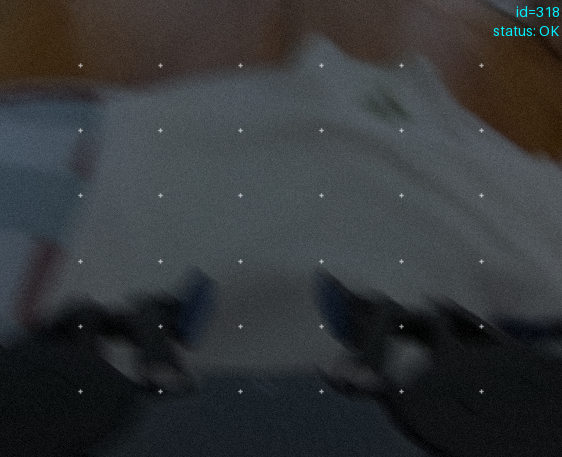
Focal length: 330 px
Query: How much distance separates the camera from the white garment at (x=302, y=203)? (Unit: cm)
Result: The white garment at (x=302, y=203) sits about 24.9 centimetres away.
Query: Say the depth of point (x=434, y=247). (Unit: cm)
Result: It's roughly 24.7 centimetres from the lens.
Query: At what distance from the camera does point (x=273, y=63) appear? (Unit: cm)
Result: About 38.4 centimetres.
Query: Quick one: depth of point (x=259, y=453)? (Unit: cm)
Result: Somewhere near 4.6 centimetres.
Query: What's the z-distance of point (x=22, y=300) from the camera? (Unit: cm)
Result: The depth is 19.5 centimetres.
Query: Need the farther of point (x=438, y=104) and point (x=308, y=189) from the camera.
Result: Farther: point (x=438, y=104)
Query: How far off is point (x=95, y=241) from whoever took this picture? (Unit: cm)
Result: I'd estimate 21.1 centimetres.
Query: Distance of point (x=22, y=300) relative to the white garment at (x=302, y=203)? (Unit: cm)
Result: They're about 23.0 centimetres apart.
